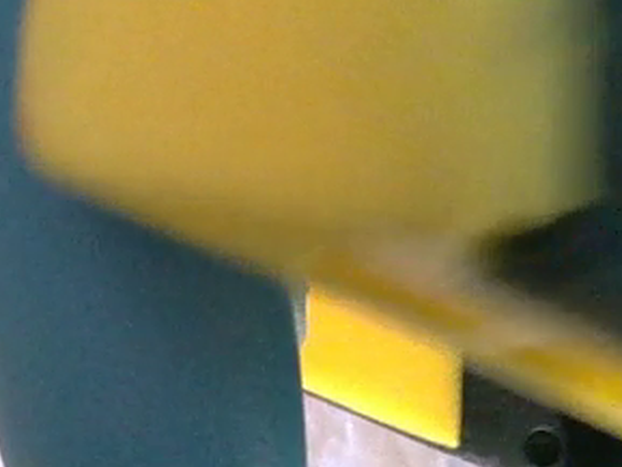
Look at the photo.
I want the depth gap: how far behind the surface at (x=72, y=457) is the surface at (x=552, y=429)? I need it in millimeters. Something like 87mm.
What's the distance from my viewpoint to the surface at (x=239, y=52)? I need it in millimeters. About 43mm from the camera.
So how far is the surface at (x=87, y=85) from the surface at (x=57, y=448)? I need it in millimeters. About 26mm.
